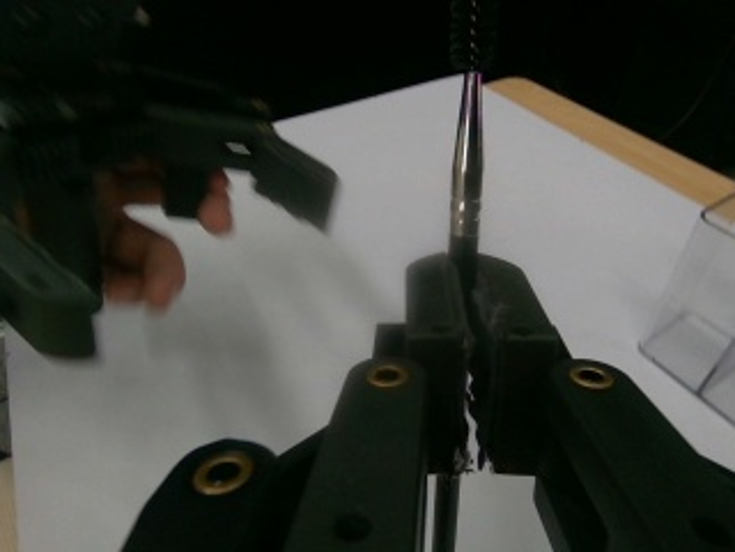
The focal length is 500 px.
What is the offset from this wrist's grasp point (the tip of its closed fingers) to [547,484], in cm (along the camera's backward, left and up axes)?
(3.7, -0.9, -2.5)

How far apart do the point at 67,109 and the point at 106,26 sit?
3.8cm

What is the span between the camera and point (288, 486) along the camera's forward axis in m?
0.060

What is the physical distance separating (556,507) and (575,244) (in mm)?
332

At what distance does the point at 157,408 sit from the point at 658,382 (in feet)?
0.939

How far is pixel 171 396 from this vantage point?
0.293m

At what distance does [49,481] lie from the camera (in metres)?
0.261

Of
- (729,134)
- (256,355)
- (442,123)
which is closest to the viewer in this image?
(256,355)

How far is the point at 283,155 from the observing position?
0.642 feet

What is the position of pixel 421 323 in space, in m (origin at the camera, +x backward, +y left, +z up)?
(-0.076, -0.008, -0.007)

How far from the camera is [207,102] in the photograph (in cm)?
19.9

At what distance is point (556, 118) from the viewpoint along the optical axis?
56.3 cm

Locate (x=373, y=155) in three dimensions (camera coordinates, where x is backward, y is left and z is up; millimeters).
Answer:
(-478, -6, 115)

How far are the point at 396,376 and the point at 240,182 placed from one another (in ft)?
1.344

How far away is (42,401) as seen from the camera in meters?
0.296

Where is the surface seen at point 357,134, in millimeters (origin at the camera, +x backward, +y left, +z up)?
(-510, 9, 144)

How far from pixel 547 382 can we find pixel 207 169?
16.5 centimetres

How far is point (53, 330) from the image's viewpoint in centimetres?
11.7

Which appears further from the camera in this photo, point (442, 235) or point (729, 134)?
point (729, 134)

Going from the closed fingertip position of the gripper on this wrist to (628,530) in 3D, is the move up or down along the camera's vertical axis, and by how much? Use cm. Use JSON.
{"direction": "down", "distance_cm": 1.9}

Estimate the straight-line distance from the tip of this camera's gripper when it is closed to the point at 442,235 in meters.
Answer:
0.279

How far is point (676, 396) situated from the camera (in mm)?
270

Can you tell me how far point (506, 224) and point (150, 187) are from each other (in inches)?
10.53

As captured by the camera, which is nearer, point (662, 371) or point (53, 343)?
point (53, 343)

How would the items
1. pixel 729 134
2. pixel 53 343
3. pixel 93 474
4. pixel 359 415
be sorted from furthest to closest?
pixel 729 134, pixel 93 474, pixel 53 343, pixel 359 415

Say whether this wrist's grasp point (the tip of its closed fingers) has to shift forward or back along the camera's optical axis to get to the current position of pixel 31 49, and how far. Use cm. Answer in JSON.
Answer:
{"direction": "forward", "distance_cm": 6.1}

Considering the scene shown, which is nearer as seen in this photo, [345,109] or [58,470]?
[58,470]
